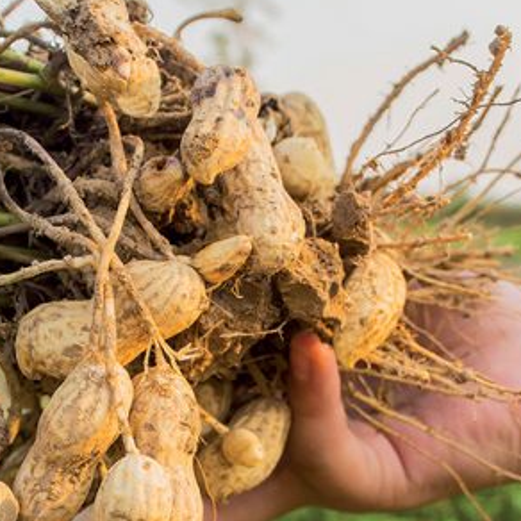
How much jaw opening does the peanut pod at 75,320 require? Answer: ~1.7 centimetres
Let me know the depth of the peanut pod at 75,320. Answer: ~30.2 centimetres
